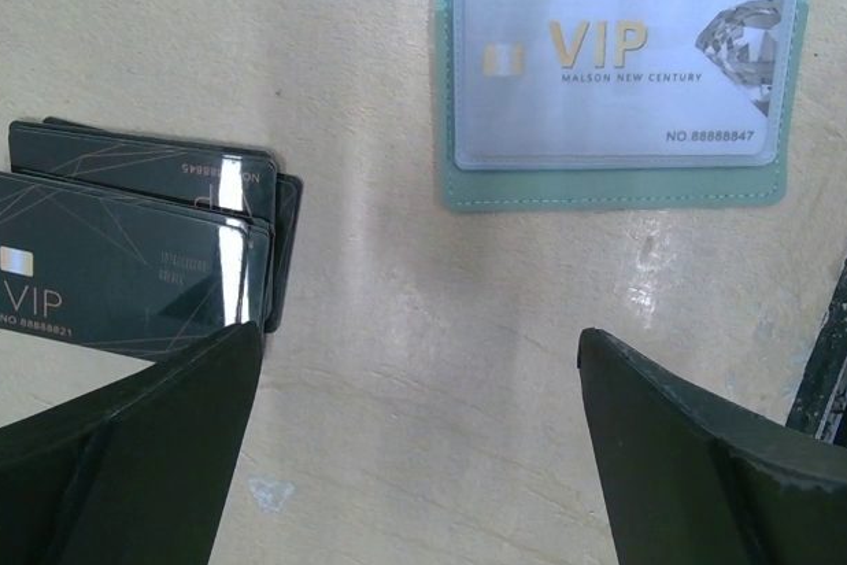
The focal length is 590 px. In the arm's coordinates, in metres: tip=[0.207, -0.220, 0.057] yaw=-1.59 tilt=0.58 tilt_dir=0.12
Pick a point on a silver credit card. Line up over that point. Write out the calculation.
Silver credit card: at (622, 45)
Where the gripper would land: (437, 278)
Offset right in the picture ~ 0.055 m
Offset up in the picture ~ 0.073 m
Picture right, in the arm's axes = (cos(yaw), sin(yaw)) = (cos(-1.59), sin(-1.59)) = (-0.019, -1.000)
Picture up, in the arm's axes = (-sin(yaw), cos(yaw)) = (1.000, -0.019)
Move = offset right * picture right + offset up * picture up = 0.055 * (-0.019, -1.000) + 0.073 * (1.000, -0.019) = (0.072, -0.056) m
Target = tip + move = (0.207, -0.220) + (0.072, -0.056) = (0.279, -0.276) m
Distance to move = sqrt(0.072**2 + (-0.056)**2) = 0.091 m
Lined up to begin with (within 0.02 m)? 0.091 >= 0.02, so no
